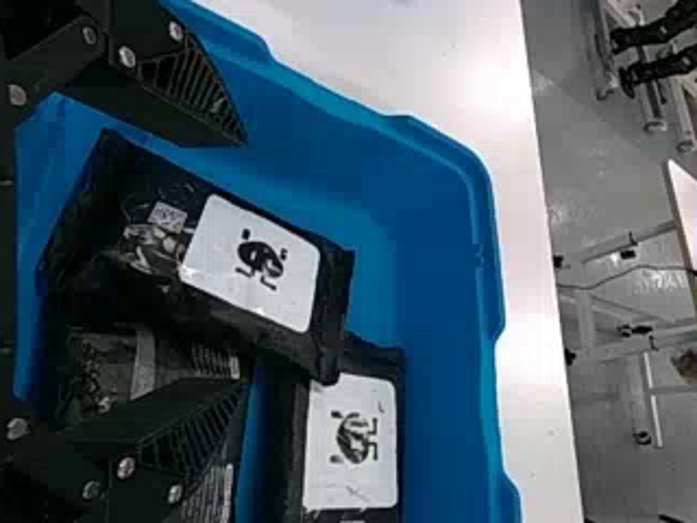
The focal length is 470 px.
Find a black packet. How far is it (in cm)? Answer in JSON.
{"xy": [168, 256], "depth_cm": 19.0}
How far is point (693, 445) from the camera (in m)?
2.299
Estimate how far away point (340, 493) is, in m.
0.230
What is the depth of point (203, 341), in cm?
20.8
